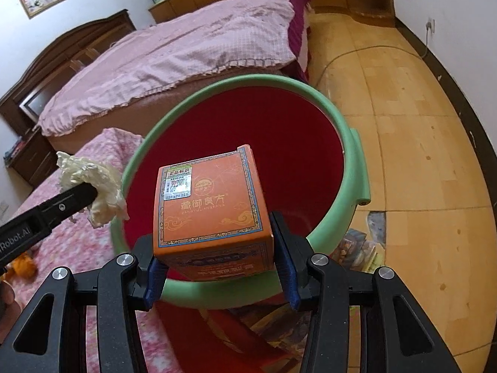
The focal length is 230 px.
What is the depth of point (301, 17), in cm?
124.1
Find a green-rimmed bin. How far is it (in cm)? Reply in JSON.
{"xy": [304, 95], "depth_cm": 22.0}
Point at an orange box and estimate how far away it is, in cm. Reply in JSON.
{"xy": [211, 203], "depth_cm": 8.4}
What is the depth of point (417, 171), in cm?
63.7
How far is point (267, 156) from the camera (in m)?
0.33
